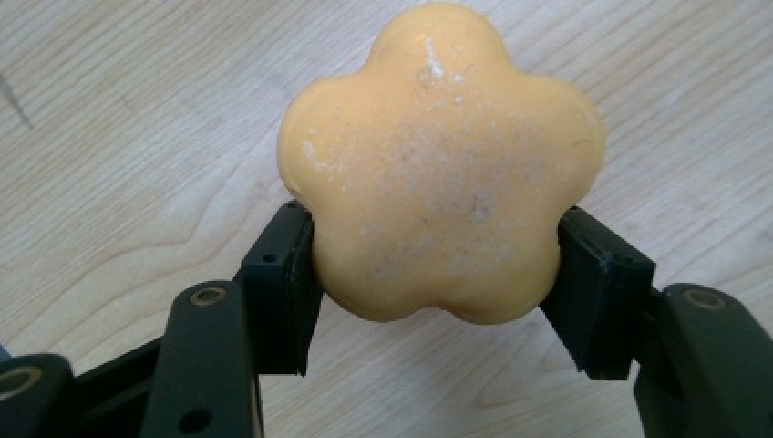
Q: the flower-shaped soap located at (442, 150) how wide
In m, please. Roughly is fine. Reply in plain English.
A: The flower-shaped soap located at (442, 150) measures 0.06m across.
